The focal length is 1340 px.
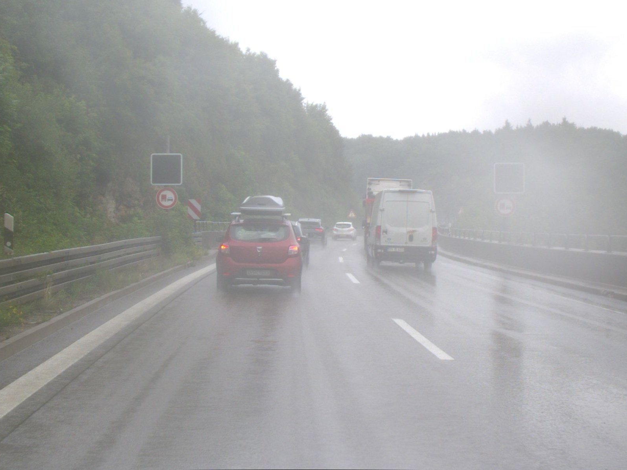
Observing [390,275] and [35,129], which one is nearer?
[35,129]

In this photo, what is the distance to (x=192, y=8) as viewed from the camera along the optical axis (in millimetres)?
46106

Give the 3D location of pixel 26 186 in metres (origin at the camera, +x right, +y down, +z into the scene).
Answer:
(-6.92, -1.15, 32.21)

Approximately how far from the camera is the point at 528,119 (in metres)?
47.8

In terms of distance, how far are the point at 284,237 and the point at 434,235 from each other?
16044 mm

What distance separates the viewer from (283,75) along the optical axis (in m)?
46.7

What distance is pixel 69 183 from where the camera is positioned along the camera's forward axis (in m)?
36.9

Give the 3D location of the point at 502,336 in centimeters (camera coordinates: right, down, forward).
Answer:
(673, 359, 4803)

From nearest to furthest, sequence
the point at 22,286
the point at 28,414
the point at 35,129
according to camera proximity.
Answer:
the point at 28,414, the point at 22,286, the point at 35,129

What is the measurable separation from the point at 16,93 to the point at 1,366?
2134 centimetres

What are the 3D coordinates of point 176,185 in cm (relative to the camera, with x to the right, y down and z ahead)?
(-478, -174, 4671)

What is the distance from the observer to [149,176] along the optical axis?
46373 mm

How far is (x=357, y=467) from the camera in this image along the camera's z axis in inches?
328

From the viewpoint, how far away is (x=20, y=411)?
10307 mm

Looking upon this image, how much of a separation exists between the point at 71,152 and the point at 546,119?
60.7 ft

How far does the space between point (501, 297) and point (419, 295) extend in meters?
2.93

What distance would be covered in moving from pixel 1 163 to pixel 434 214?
15.0m

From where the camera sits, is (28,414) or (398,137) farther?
(398,137)

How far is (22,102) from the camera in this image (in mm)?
32770

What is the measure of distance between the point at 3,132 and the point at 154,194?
49.1ft

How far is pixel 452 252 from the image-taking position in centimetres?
4828

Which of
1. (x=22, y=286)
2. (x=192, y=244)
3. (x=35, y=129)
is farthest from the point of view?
(x=192, y=244)

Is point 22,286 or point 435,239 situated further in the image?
point 435,239
